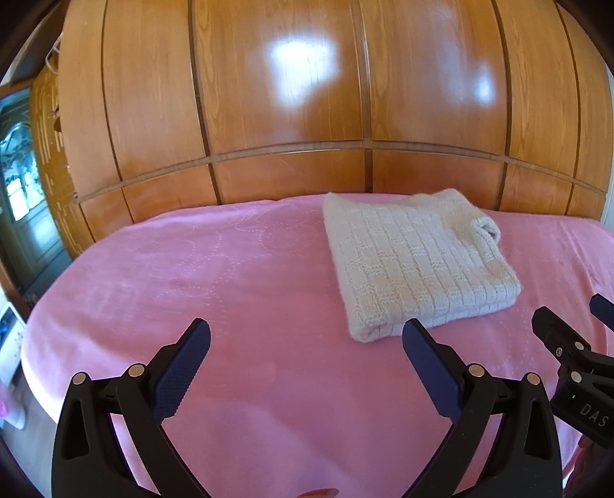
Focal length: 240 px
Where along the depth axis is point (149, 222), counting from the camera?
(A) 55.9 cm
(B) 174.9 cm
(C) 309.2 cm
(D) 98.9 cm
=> (A)
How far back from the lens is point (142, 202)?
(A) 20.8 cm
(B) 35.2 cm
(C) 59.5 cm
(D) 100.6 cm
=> (C)
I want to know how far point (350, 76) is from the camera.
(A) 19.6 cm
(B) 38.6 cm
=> (B)
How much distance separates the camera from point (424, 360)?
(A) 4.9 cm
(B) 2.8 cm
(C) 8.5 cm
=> (C)
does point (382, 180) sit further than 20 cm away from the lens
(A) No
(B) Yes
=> (B)
